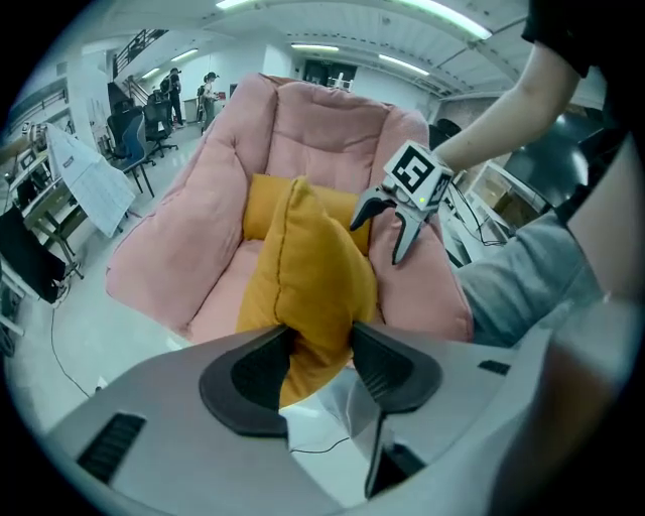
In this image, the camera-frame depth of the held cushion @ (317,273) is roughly 10.4cm.
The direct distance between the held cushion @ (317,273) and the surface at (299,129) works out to 50.0cm.
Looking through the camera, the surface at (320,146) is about 43.3cm away.
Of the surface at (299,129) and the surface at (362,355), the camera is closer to the surface at (362,355).
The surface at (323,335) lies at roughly 10.4cm from the camera.
